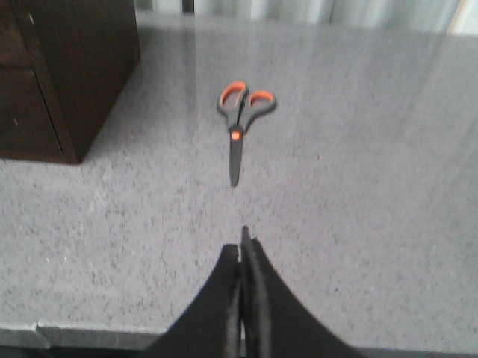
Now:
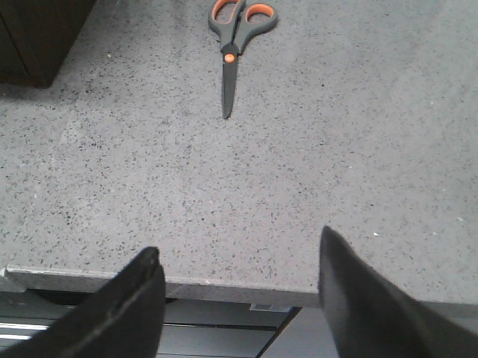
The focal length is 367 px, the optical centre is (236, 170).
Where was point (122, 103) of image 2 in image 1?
[142, 176]
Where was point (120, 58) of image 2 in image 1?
[142, 138]
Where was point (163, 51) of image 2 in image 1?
[178, 131]
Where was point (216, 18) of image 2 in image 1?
[224, 104]
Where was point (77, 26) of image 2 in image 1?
[106, 113]
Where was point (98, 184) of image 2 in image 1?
[120, 246]
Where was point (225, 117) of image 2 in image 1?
[232, 186]
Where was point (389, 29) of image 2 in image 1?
[374, 108]
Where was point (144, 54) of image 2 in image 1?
[162, 134]
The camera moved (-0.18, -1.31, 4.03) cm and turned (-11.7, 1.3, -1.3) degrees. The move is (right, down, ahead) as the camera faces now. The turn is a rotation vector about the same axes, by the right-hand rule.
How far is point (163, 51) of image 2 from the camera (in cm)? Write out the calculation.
Match in image 1: (178, 131)
Lens distortion: small
With the camera's turn undone = (178, 131) rotated by (11.7, -1.3, 1.3) degrees = (168, 51)
Disparity in x = 168 - 163 = 5 px, too small to triangulate
Estimated depth ~ 39.1 cm
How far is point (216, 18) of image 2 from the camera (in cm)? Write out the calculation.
Match in image 1: (224, 104)
Lens distortion: small
With the camera's turn undone = (224, 104) rotated by (11.7, -1.3, 1.3) degrees = (217, 22)
Disparity in y = 22 - 18 = 4 px, too small to triangulate
Estimated depth ~ 43.6 cm
